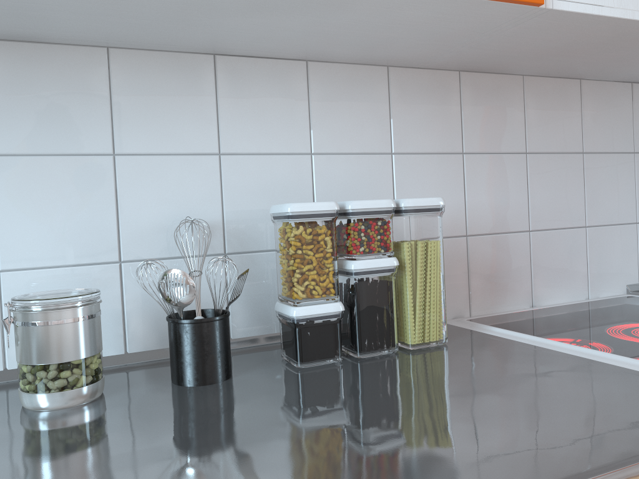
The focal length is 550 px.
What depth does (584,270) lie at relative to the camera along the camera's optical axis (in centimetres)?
139

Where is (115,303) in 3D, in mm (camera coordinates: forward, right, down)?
(958, -324, 122)

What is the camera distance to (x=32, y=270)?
2.98 ft

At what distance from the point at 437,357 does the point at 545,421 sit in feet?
0.95

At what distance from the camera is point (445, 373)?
80 centimetres

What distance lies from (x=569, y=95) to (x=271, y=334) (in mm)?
950

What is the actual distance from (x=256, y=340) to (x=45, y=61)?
61cm

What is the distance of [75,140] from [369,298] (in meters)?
0.56

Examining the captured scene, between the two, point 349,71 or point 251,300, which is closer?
point 251,300

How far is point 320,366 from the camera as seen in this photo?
0.88 m

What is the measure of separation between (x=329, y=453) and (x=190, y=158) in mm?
622

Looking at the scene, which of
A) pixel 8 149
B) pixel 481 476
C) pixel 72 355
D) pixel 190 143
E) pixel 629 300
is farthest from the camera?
pixel 629 300

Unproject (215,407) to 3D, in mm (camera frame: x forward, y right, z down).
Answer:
(707, -112, 223)

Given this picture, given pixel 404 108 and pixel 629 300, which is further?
pixel 629 300

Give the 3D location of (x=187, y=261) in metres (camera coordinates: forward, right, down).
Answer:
(0.94, -0.20, 0.05)

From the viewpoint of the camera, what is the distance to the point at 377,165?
3.81 ft

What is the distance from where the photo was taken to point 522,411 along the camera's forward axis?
0.64 metres

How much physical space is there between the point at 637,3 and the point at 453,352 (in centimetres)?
68

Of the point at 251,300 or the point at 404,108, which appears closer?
the point at 251,300

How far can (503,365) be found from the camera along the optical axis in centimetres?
83

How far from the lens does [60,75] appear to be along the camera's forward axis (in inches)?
36.3

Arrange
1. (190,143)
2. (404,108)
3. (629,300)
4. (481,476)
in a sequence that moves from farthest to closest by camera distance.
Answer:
(629,300)
(404,108)
(190,143)
(481,476)

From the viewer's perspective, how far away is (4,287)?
89cm
